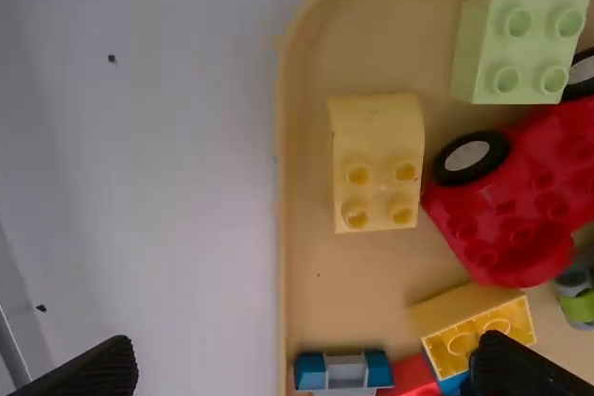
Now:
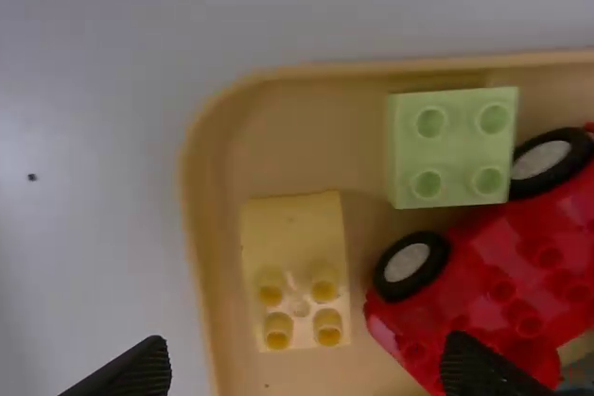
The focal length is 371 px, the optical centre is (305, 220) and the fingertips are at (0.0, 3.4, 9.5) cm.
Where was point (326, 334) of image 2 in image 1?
[400, 213]
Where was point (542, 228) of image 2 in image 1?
[584, 126]
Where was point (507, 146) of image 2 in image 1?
[572, 51]
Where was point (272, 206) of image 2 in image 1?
[355, 101]
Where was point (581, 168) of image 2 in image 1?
out of view
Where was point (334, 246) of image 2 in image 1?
[413, 135]
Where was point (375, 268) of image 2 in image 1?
[435, 161]
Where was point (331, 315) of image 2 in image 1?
[406, 197]
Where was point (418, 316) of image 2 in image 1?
[475, 199]
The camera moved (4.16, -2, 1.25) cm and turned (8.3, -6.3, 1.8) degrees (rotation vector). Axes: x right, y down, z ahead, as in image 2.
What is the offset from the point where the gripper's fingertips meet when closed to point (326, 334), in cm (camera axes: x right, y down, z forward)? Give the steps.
In image 1: (400, 213)
Lens distortion: small
Without the rotation = (400, 213) rotated by (-8.3, 6.3, -1.8) degrees = (446, 264)
Shift in x = 446 - 326 = 120 px
Pixels from centre = 446 - 305 = 141 px
Depth = (focal length · move right - pixels from centre · move ahead) / shift = (371 · 4.16 - 141 · 1.25) / 120 = (1543.36 - 176.25) / 120 = 1367.11 / 120 = 11.4 cm
Right of the camera = (x - centre x) · depth / focal length = (326 - 305) · 11.4 / 371 = 0.6 cm
Down from the camera = (y - centre y) · depth / focal length = (334 - 220) · 11.4 / 371 = 3.5 cm
From the fingertips = (right, down, depth) - fingertips = (0.6, 3.5, 11.4) - (0.0, 3.4, 9.5) = (0.6, 0.1, 1.9) cm
Between the fingers? no
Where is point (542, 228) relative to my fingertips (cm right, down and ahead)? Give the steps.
In image 1: (584, 126)
Lens distortion: small
Without the rotation = (584, 126) rotated by (-8.3, 6.3, -1.8) degrees = (642, 166)
Shift in x = 642 - 542 = 100 px
Pixels from centre = 642 - 305 = 337 px
Depth = (focal length · move right - pixels from centre · move ahead) / shift = (371 · 4.16 - 337 · 1.25) / 100 = (1543.36 - 421.25) / 100 = 1122.11 / 100 = 11.2 cm
Right of the camera ≈ 7.3 cm
Down from the camera ≈ 0.3 cm
From the fingertips = (right, down, depth) - fingertips = (7.3, 0.3, 11.2) - (0.0, 3.4, 9.5) = (7.3, -3.1, 1.7) cm
Between the fingers? no
